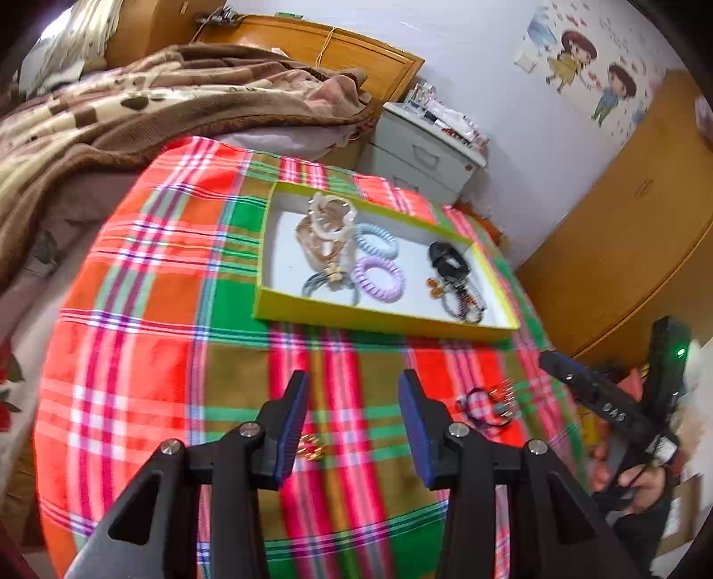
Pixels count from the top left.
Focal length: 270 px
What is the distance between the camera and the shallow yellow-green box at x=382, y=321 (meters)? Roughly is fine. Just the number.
0.21
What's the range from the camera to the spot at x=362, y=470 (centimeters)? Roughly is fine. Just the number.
16
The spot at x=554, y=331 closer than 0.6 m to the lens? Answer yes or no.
No.
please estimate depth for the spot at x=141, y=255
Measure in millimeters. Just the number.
175
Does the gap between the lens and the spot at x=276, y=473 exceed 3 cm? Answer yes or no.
Yes.
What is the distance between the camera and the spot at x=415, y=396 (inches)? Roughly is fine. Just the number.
4
